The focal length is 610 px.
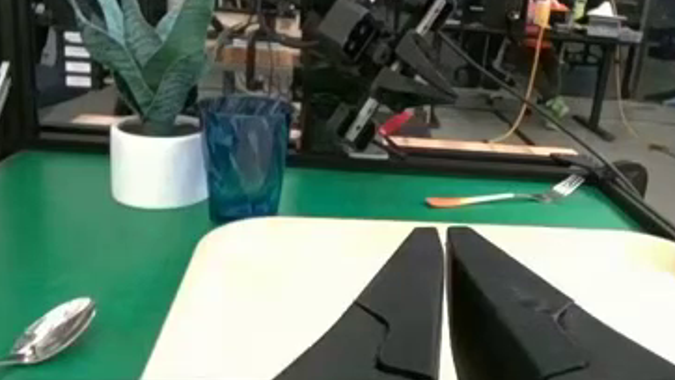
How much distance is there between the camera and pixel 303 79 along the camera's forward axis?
2.397ft

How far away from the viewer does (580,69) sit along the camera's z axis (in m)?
4.095

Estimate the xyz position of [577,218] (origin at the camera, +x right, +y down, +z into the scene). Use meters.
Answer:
(0.268, 0.032, 0.657)

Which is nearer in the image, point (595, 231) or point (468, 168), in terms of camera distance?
point (595, 231)

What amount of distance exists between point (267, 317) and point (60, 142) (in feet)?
1.581

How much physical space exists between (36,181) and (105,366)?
364 mm

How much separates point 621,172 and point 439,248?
0.771 m

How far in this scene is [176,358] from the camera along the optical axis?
1.260ft

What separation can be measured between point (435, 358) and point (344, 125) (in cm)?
66.4

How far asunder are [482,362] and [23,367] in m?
0.372

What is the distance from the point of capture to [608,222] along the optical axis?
0.650 meters

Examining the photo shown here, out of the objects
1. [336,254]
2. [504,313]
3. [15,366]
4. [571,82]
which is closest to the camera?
[504,313]

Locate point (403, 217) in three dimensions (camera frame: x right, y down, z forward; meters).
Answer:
(0.070, 0.028, 0.636)

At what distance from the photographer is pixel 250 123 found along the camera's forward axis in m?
0.576

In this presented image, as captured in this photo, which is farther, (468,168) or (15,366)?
(468,168)

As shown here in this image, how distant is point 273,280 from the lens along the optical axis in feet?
1.627

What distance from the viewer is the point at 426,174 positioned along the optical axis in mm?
778

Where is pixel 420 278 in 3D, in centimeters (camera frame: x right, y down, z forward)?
(1.1, 1.2, 8.3)

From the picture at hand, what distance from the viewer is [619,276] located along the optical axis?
52.4 centimetres

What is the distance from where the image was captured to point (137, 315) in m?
0.441

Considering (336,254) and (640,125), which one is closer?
(336,254)

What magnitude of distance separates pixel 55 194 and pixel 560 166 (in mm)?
610

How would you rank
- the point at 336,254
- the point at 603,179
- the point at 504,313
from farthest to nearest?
the point at 603,179
the point at 336,254
the point at 504,313
